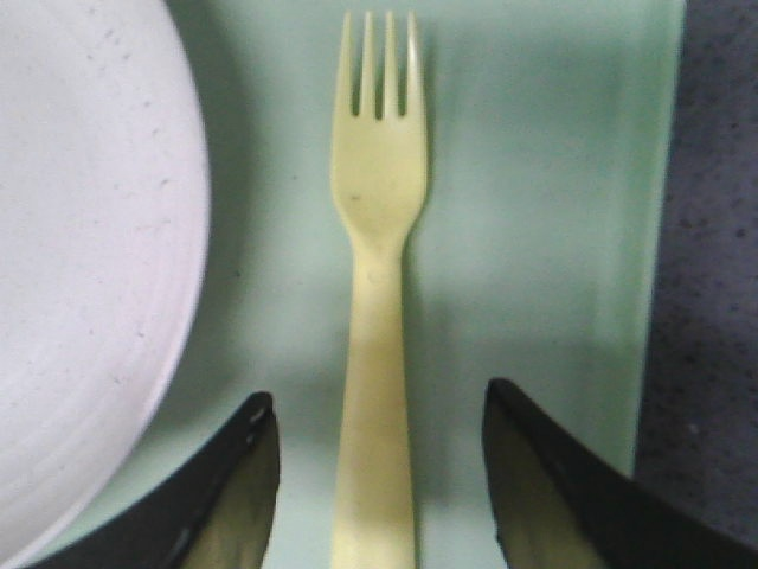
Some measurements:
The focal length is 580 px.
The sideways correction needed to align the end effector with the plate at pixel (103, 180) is 7.7 centimetres left.
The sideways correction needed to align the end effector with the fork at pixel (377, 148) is 0.3 centimetres left.
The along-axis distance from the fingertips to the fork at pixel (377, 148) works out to 5.7 centimetres.
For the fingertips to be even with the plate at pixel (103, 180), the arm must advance 5.9 centimetres.
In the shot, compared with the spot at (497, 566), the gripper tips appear higher.
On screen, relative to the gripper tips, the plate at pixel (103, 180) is higher.
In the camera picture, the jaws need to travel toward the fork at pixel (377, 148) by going up.
